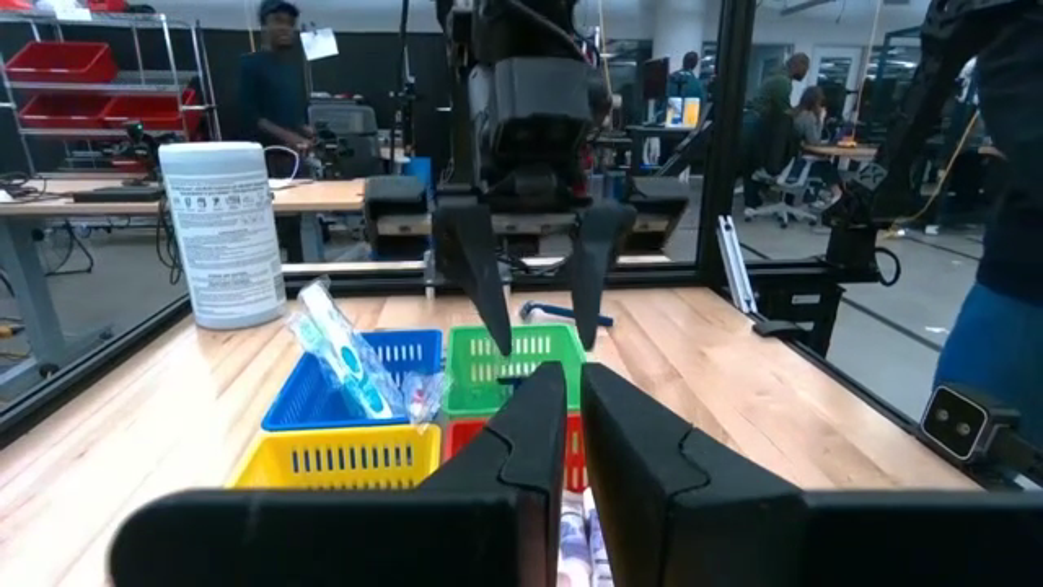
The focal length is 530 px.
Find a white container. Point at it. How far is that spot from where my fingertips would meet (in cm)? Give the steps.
Where the fingertips would meet: at (574, 391), depth ≈ 11.0 cm
White container: at (227, 232), depth ≈ 59.5 cm
Forward = object depth - fingertip depth = 59.5 - 11.0 = 48.5 cm
Right of the fingertips ≈ -34.9 cm
Down from the fingertips ≈ -9.5 cm
Total distance = √(forward² + right² + down²) = √(48.5² + (-34.9)² + (-9.5)²) = 60.5 cm
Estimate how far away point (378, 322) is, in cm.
66.0
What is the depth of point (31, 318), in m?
2.309
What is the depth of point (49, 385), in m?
0.468
